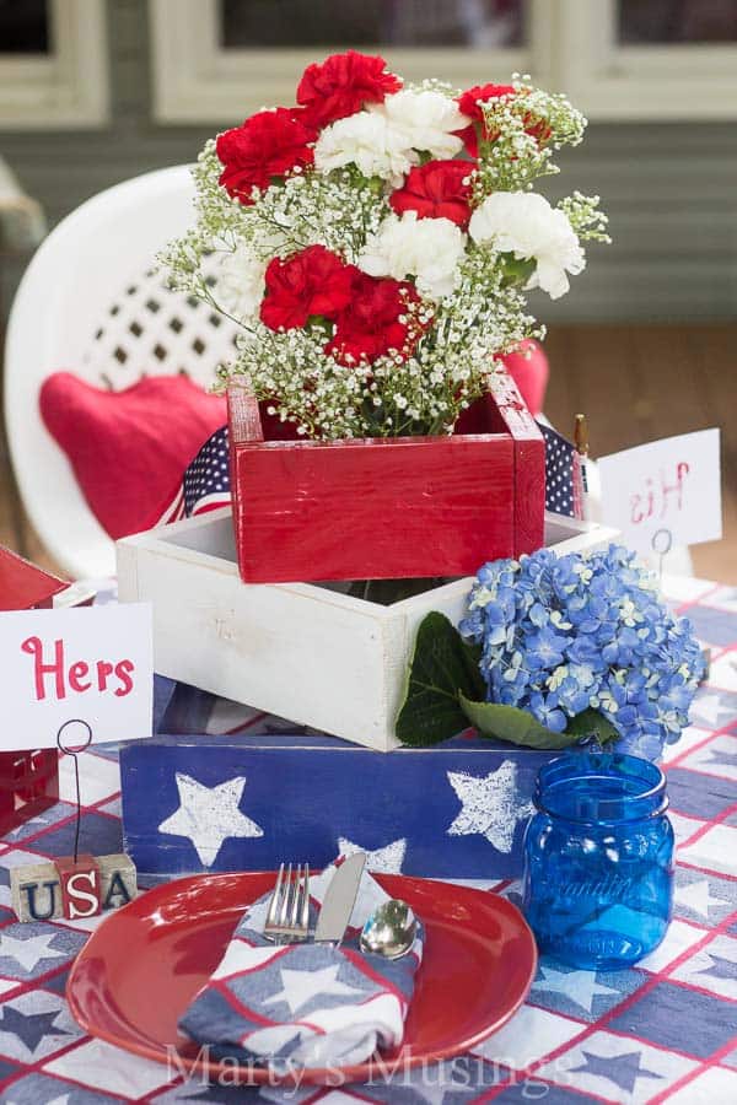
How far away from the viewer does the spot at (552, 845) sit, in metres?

Depth: 1.390 metres.

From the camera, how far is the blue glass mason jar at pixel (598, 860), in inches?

About 54.5 inches.

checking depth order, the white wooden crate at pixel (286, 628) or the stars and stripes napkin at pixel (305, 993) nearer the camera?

The stars and stripes napkin sits closer.

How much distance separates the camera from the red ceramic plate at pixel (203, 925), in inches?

It's 55.1 inches away.

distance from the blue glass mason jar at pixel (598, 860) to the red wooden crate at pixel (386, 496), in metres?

Roughly 0.277 metres.

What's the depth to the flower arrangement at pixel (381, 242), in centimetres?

About 146.5 centimetres from the camera.

